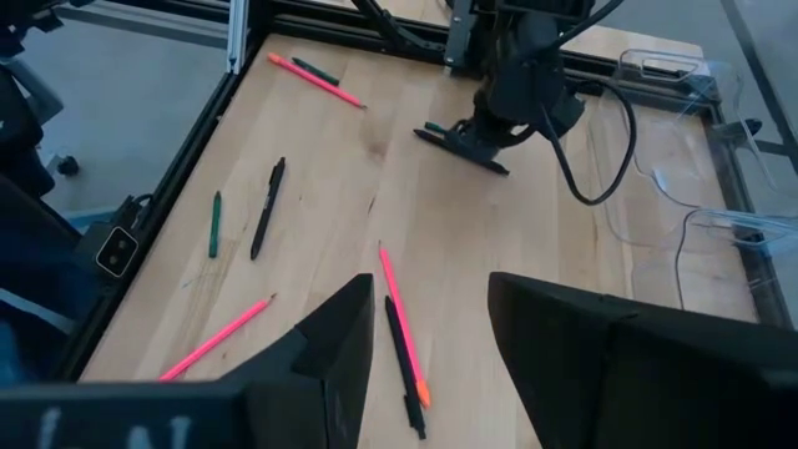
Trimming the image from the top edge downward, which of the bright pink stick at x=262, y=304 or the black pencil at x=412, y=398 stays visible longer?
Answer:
The black pencil
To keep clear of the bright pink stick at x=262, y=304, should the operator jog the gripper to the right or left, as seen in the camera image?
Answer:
Right
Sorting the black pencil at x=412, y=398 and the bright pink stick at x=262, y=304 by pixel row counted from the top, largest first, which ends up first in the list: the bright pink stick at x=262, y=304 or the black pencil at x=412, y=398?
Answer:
The black pencil
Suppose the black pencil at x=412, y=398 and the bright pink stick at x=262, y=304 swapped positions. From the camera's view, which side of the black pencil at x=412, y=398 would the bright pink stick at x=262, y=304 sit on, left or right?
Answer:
Right
